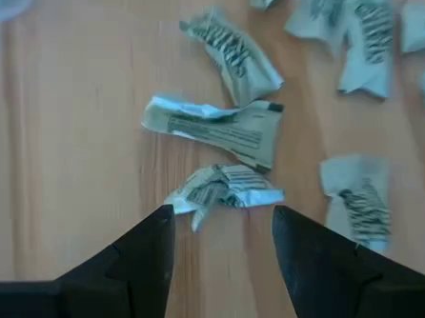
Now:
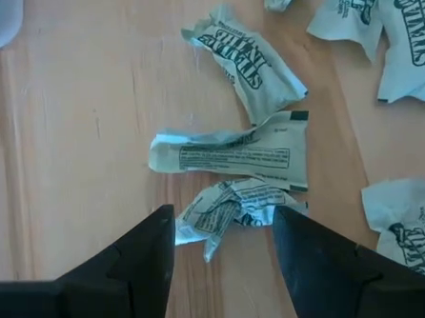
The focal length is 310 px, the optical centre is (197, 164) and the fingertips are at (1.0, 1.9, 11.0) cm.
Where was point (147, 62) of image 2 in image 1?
[145, 44]
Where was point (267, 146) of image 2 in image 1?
[244, 127]
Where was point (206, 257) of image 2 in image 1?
[193, 226]
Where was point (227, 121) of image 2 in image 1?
[212, 97]
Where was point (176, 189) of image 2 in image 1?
[164, 149]
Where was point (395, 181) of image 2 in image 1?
[348, 157]
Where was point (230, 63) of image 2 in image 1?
[219, 54]
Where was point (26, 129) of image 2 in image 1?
[30, 92]
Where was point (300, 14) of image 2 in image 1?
[279, 14]
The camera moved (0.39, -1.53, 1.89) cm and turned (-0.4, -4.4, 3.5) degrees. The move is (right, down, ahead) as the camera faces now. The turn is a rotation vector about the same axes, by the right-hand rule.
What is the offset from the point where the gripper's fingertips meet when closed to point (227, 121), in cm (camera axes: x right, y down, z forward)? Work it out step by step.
In image 1: (212, 97)
Lens distortion: small
Corrected for the turn = (212, 97) rotated by (0.4, 4.4, -3.5) degrees = (232, 93)
Parallax in y = 93 - 121 = -28 px
Pixels from centre = 93 - 164 = -71 px
Depth = (focal length · move down - pixels from centre · move ahead) / parallax = (310 · (-1.53) - (-71) · 1.89) / (-28) = (-474.3 - (-134.19)) / (-28) = -340.11 / (-28) = 12.1 cm
Right of the camera = (x - centre x) · depth / focal length = (227 - 197) · 12.1 / 310 = 1.2 cm
Down from the camera = (y - centre y) · depth / focal length = (121 - 164) · 12.1 / 310 = -1.7 cm
Offset = (right, down, depth) - fingertips = (1.2, -1.7, 12.1) - (1.0, 1.9, 11.0) = (0.2, -3.6, 1.1) cm
Would the fingertips close on that exact spot? no
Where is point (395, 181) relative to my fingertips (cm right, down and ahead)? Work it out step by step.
In image 1: (348, 157)
Lens distortion: small
Corrected for the turn = (348, 157) rotated by (0.4, 4.4, -3.5) degrees = (378, 144)
Parallax in y = 144 - 181 = -37 px
Pixels from centre = 144 - 164 = -20 px
Depth = (focal length · move down - pixels from centre · move ahead) / parallax = (310 · (-1.53) - (-20) · 1.89) / (-37) = (-474.3 - (-37.8)) / (-37) = -436.5 / (-37) = 11.8 cm
Right of the camera ≈ 7.7 cm
Down from the camera ≈ 0.6 cm
Offset = (right, down, depth) - fingertips = (7.7, 0.6, 11.8) - (1.0, 1.9, 11.0) = (6.7, -1.3, 0.8) cm
Would the fingertips close on that exact spot? no
